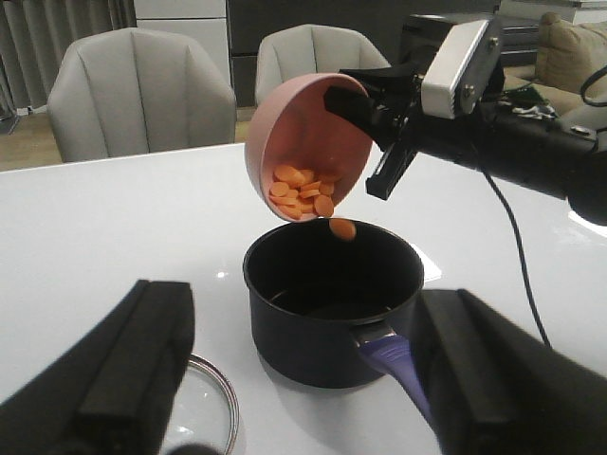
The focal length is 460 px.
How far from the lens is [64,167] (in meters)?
0.85

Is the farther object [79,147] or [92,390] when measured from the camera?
[79,147]

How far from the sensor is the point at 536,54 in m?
2.08

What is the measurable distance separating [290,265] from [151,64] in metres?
1.01

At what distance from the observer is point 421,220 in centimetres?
69.2

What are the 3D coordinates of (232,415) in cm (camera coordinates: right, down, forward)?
(-6.0, 17.6, 39.3)

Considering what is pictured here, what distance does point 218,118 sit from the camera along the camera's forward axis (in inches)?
52.02

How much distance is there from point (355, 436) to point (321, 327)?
3.65 inches

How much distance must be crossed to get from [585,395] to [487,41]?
0.28 m

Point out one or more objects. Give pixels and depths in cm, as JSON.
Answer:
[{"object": "pot", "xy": [333, 302], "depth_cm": 51.4}]

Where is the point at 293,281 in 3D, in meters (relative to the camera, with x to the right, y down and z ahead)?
(-0.012, 0.085, 0.528)

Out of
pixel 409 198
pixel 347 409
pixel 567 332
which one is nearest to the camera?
pixel 347 409

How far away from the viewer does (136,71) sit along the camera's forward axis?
131.9 cm

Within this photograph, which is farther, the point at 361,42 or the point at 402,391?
the point at 361,42

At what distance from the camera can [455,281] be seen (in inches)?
21.91

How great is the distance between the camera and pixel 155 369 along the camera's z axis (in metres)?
0.08

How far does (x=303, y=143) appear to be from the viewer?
0.43 meters

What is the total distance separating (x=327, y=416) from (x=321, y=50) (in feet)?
4.10
